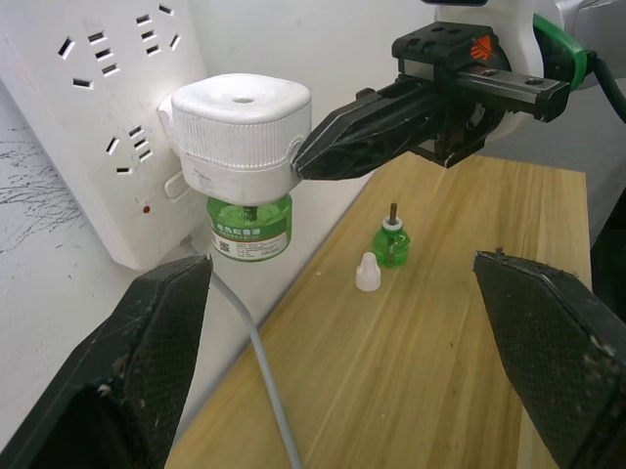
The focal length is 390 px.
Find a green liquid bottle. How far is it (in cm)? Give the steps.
Location: (248, 234)
Edges: (213, 231), (290, 227)
Size in pixels = √((290 - 213)² + (231 - 227)²) = 77 px
Actual size ≈ 3.8 cm
Depth = focal length × actual size / size in pixels = 390 × 3.8 / 77 = 19.2 cm
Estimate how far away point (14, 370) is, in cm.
18.9
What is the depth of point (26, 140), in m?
0.163
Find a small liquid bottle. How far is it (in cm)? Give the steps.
Location: (392, 241)
Edges: (373, 243), (404, 231)
Size in pixels = √((404 - 373)² + (243 - 231)²) = 33 px
Actual size ≈ 3.6 cm
Depth = focal length × actual size / size in pixels = 390 × 3.6 / 33 = 42.5 cm
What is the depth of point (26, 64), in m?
0.133
